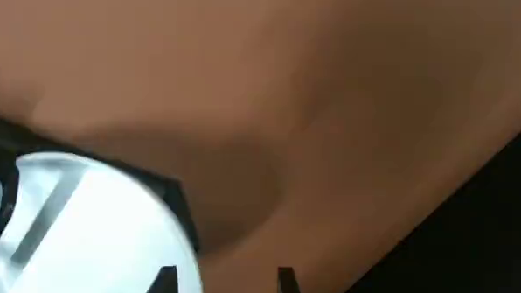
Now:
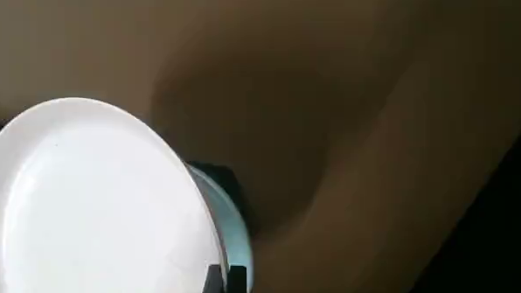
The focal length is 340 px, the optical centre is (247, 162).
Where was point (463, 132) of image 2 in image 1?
[407, 188]
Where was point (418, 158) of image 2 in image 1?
[363, 205]
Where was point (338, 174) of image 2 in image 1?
[288, 208]
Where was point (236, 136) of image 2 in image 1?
[194, 146]
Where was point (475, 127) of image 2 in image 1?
[417, 185]
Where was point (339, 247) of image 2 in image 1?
[262, 280]
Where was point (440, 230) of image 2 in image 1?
[355, 272]
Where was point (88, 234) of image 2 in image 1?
out of view
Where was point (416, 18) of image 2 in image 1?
[415, 69]
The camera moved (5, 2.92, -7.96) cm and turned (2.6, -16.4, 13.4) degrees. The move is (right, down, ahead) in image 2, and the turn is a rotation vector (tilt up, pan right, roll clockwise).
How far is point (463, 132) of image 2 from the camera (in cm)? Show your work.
Match in image 1: (407, 188)
Lens distortion: small
Corrected for the turn = (407, 188) rotated by (-2.6, 16.4, -13.4) degrees = (553, 152)
Parallax in x = 553 - 463 = 90 px
Pixels from centre = 553 - 247 = 306 px
Depth = (focal length * move right - pixels from centre * move ahead) / parallax = (340 * 5 - 306 * (-7.96)) / 90 = (1700 - (-2435.76)) / 90 = 4135.76 / 90 = 46.0 cm
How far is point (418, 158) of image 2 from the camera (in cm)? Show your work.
Match in image 1: (363, 205)
Lens distortion: small
Corrected for the turn = (363, 205) rotated by (-2.6, 16.4, -13.4) degrees = (498, 183)
Parallax in x = 498 - 418 = 80 px
Pixels from centre = 498 - 247 = 251 px
Depth = (focal length * move right - pixels from centre * move ahead) / parallax = (340 * 5 - 251 * (-7.96)) / 80 = (1700 - (-1997.96)) / 80 = 3697.96 / 80 = 46.2 cm
